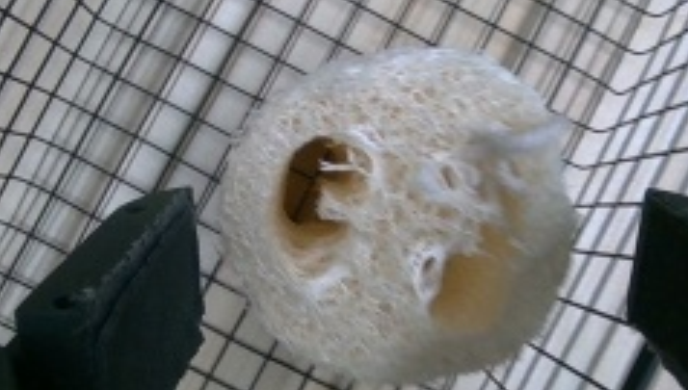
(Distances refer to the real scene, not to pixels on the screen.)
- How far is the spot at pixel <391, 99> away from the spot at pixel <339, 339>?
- 4.2 cm
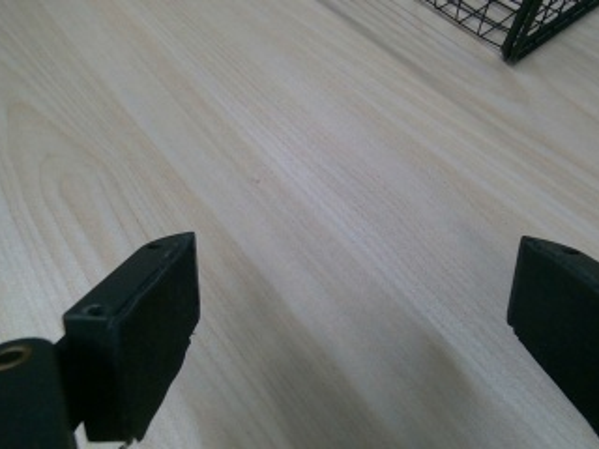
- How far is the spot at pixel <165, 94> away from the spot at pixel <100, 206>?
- 5.9 cm
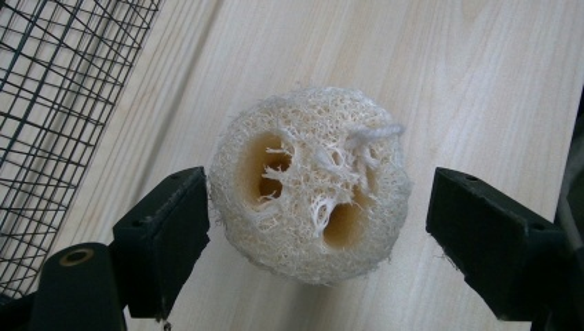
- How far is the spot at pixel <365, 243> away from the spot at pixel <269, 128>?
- 4.3 cm
